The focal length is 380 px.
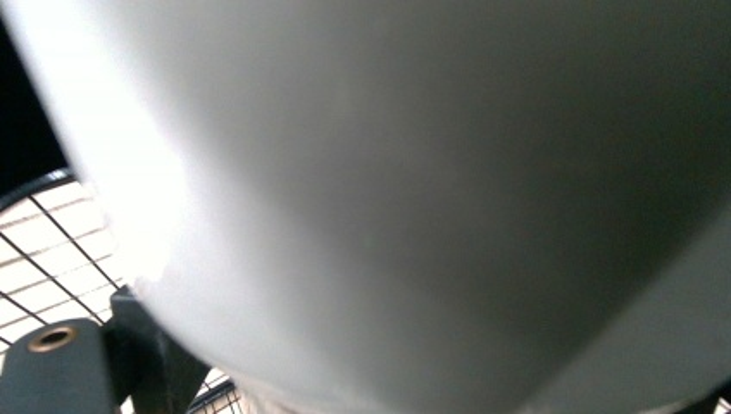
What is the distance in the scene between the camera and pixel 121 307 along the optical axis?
6.3 cm

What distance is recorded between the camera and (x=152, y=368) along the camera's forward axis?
0.06 metres
